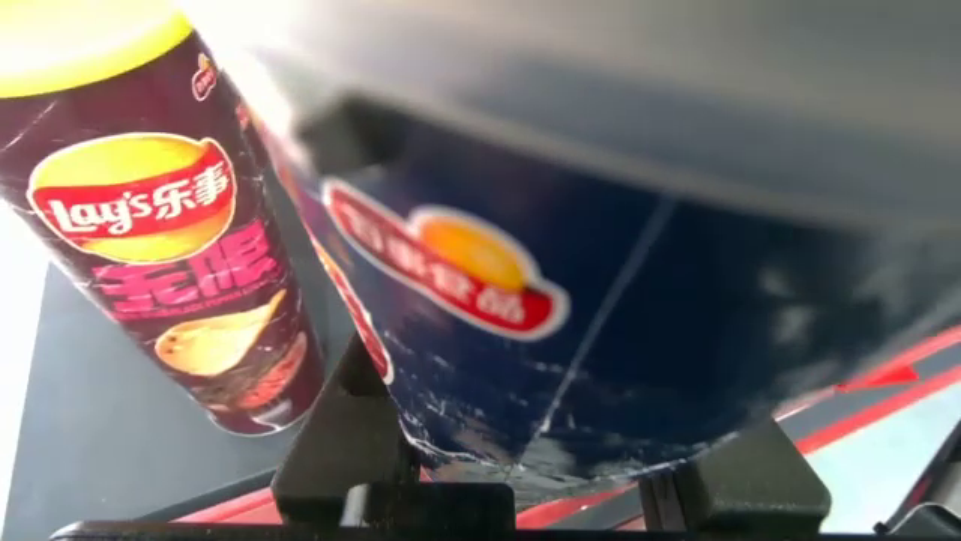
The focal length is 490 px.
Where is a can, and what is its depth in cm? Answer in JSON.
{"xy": [131, 179], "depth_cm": 13.2}
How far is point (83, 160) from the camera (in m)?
0.124
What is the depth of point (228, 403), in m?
0.220
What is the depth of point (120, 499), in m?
0.223
